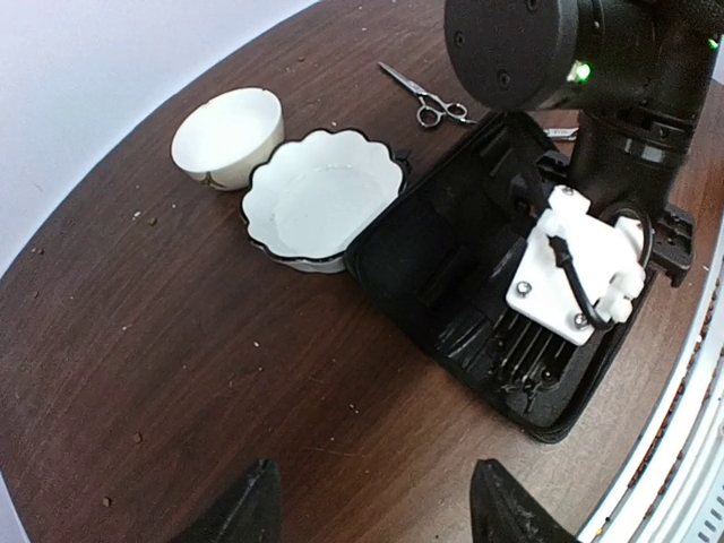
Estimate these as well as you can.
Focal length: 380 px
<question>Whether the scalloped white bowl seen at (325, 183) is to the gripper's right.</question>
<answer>Nope.</answer>
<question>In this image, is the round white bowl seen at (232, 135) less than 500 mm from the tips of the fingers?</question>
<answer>Yep.</answer>
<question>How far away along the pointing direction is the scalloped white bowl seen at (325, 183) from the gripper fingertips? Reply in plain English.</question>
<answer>Along the tool axis, the scalloped white bowl seen at (325, 183) sits beyond the tool tip by 288 mm.</answer>
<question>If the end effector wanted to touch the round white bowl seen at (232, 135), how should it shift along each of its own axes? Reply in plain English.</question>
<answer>The TCP reaches the round white bowl seen at (232, 135) after a tool-frame translation of 146 mm left, 79 mm up and 318 mm forward.</answer>
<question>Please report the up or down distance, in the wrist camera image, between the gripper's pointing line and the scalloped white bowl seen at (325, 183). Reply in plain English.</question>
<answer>In the tool frame, the scalloped white bowl seen at (325, 183)'s up/down displacement from the approach line is 29 mm up.</answer>
